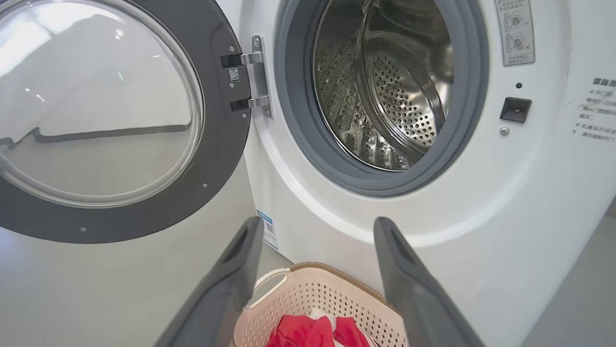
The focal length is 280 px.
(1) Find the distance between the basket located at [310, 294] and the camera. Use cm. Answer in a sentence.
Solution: That's 52.8 cm.
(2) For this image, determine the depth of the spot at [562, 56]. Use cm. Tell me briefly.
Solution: Depth: 21.0 cm.
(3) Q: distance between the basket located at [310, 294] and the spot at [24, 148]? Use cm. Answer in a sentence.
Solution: They're about 49.3 cm apart.
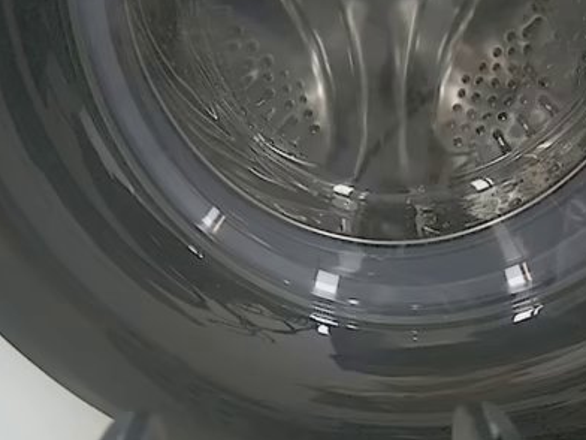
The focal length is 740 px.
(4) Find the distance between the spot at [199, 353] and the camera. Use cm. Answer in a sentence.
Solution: That's 34.8 cm.
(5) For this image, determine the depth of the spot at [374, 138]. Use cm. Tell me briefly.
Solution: Depth: 35.5 cm.
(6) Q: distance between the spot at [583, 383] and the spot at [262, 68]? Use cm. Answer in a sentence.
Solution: They're about 21.1 cm apart.
